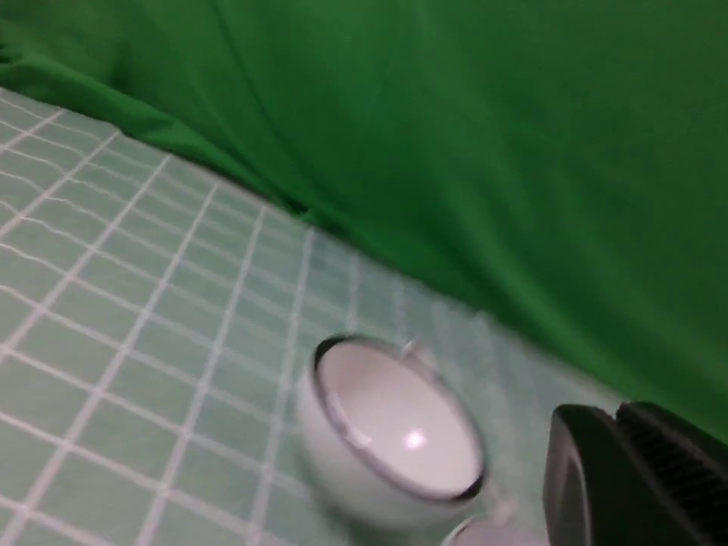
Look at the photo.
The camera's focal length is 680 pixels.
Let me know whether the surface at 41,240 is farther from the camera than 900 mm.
No
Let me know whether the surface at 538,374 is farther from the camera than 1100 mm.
No
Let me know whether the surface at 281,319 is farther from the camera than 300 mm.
Yes
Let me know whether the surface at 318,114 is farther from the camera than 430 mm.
Yes
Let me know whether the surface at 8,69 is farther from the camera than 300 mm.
Yes
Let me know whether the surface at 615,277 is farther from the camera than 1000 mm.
No
